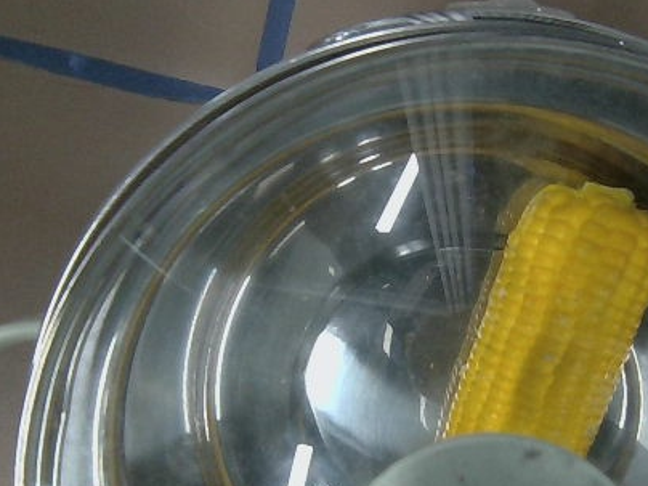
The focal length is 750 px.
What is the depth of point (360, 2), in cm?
29.9
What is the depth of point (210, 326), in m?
0.240
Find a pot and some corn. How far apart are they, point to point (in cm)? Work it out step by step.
Pot: pixel (252, 328), depth ≈ 25.8 cm
Corn: pixel (570, 292), depth ≈ 22.1 cm
Gap across the image ≈ 10.4 cm
Depth gap = 25.8 - 22.1 = 3.7 cm
Total distance = sqrt(gap across the image^2 + depth gap^2) = sqrt(10.4^2 + 3.7^2) = 11.0 cm
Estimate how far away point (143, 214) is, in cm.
18.7
